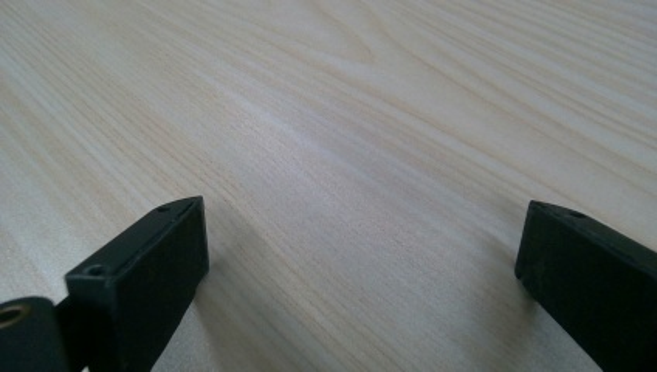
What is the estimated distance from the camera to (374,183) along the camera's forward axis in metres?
0.111

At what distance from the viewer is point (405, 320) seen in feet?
0.301

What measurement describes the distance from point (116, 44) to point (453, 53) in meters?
0.143

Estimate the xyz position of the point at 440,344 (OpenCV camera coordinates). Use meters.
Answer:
(0.030, 0.042, 0.089)

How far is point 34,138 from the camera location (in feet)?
0.394

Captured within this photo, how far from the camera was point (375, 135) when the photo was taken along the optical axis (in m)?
0.121

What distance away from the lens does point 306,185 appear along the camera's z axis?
111 mm

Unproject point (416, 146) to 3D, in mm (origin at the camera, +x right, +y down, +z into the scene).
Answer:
(31, -14, 118)

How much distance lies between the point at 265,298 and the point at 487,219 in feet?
0.235

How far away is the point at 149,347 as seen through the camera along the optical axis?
60 mm

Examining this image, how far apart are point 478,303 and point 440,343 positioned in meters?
0.016

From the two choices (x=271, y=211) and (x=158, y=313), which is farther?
(x=271, y=211)

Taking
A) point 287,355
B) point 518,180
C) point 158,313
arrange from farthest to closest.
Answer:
point 518,180
point 287,355
point 158,313

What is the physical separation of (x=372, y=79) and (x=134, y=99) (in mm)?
93

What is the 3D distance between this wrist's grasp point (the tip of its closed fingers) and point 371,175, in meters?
0.011

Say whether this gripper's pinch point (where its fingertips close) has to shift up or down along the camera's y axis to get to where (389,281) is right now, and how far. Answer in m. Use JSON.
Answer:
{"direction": "down", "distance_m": 0.021}

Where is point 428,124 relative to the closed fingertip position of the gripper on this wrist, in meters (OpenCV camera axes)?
(0.028, -0.029, 0.010)

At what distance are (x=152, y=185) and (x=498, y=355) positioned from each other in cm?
11.4

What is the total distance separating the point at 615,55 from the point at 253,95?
150 millimetres

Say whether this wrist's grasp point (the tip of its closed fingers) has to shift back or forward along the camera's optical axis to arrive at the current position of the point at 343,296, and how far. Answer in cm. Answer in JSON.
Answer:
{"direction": "back", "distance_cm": 1.8}

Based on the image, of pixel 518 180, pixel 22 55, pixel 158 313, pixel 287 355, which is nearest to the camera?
pixel 158 313

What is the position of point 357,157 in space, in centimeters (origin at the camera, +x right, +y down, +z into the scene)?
(1.0, -1.0, 11.6)

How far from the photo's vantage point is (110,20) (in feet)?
0.491

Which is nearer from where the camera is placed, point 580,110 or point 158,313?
point 158,313

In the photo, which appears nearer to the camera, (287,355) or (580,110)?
(287,355)

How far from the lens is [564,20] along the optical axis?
14.9 centimetres

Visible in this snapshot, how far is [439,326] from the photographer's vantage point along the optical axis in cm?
9.1
